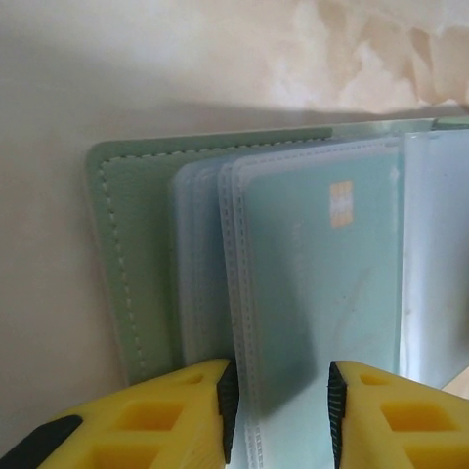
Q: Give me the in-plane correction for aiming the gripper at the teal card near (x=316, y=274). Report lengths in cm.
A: 0.8 to the right; 2.3 up
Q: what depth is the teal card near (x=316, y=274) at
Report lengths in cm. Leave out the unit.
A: 9.4
